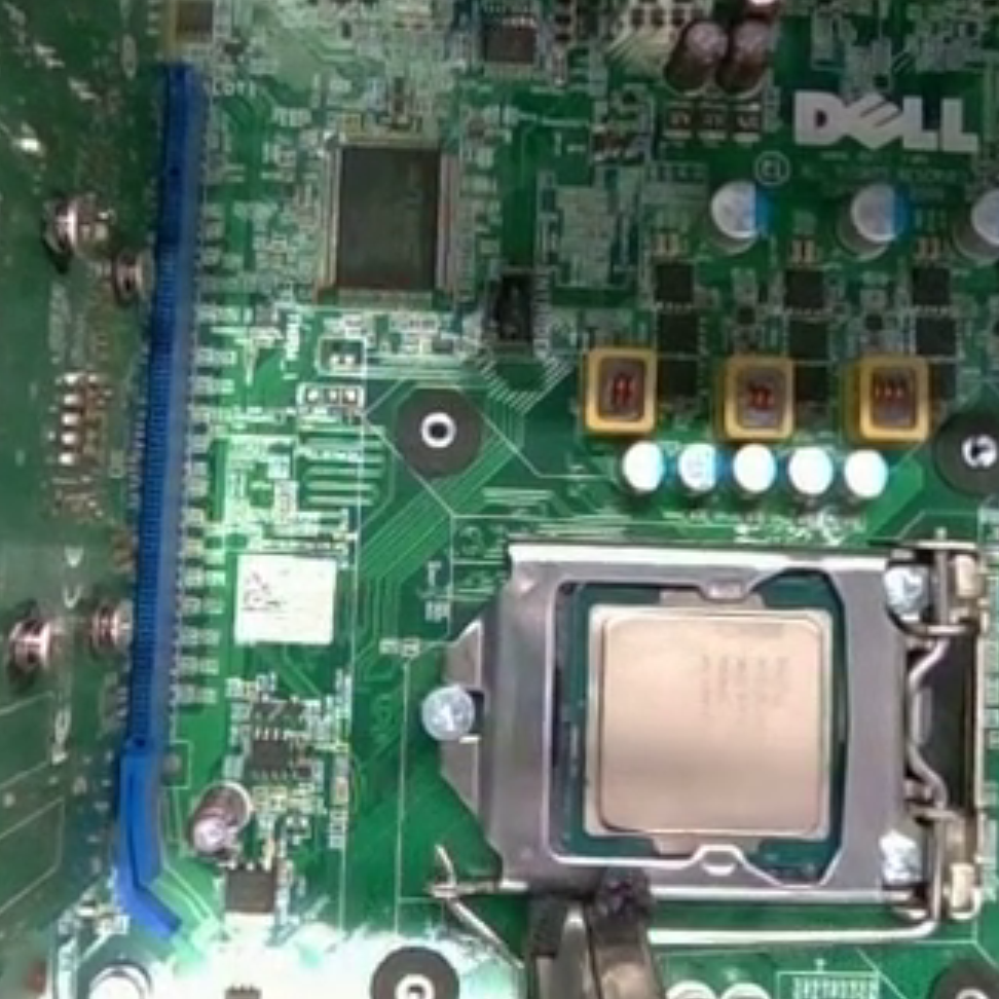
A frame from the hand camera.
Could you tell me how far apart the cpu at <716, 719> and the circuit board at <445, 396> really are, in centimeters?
Looks like 5.7 centimeters.
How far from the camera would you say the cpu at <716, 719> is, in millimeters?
Maybe 161 millimeters.
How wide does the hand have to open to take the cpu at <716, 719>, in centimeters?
About 3.1 centimeters, judging by the image.
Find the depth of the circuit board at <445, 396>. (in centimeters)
Maybe 16.8 centimeters.
